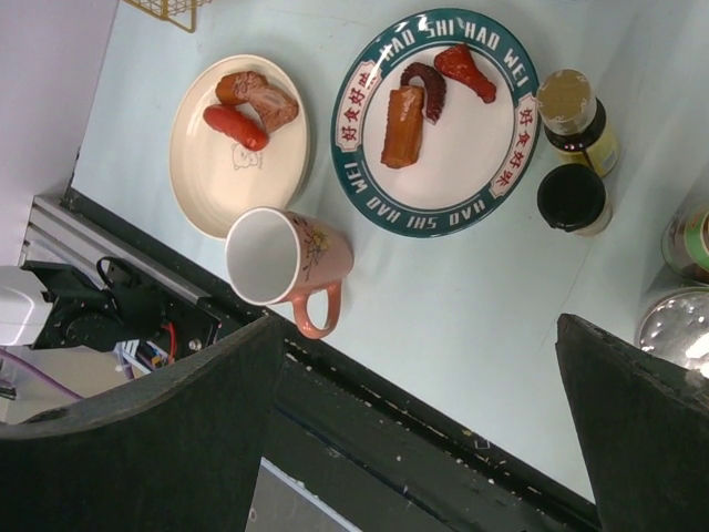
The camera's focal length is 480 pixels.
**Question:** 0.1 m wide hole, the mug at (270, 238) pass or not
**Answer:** yes

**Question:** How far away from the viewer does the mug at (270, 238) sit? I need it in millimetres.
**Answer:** 420

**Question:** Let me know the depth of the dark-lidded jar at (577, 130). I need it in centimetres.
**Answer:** 26.3

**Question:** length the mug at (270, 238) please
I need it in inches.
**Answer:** 4.5

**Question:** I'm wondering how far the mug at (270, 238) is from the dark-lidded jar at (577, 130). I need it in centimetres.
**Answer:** 27.4

